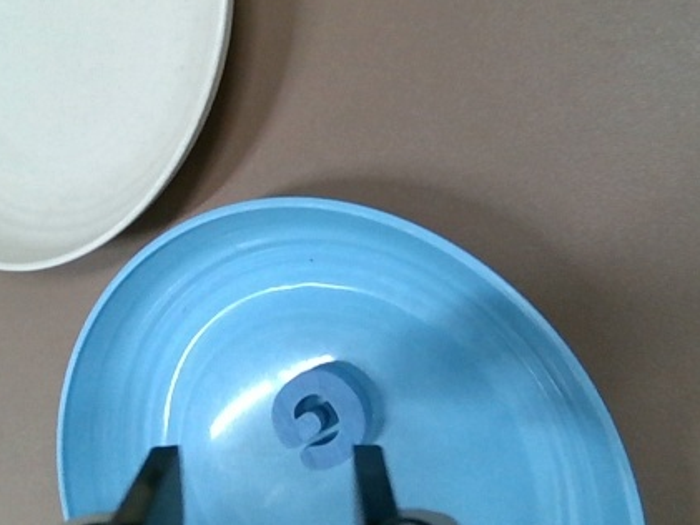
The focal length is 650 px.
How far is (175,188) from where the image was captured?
0.237m

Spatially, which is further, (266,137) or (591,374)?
(266,137)

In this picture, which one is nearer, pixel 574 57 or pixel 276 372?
pixel 574 57

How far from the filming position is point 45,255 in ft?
0.788

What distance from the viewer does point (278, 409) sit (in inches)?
8.63

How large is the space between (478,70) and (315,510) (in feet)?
0.511

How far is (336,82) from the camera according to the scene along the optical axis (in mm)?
211

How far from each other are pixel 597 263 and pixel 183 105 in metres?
0.146

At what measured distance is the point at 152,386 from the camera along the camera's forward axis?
242 mm

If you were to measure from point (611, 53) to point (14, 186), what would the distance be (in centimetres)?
23.0

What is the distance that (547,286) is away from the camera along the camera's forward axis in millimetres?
194

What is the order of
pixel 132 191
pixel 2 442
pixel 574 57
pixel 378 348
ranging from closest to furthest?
pixel 574 57 < pixel 378 348 < pixel 132 191 < pixel 2 442

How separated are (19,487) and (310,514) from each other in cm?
14.8

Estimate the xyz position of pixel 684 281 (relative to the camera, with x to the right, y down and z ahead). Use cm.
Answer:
(9.1, 0.5, 18.2)

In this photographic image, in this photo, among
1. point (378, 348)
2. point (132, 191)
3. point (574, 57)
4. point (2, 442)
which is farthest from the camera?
point (2, 442)

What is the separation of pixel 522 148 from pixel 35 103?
19.3cm

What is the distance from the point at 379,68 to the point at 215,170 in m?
0.070

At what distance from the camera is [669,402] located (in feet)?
0.613

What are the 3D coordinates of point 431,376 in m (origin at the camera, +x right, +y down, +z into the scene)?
(0.025, 0.035, 0.204)

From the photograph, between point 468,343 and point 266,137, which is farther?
point 266,137

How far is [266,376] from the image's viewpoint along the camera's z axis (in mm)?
227

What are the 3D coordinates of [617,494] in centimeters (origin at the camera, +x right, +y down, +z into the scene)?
(7.0, 6.1, 17.5)

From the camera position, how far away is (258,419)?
23.0cm
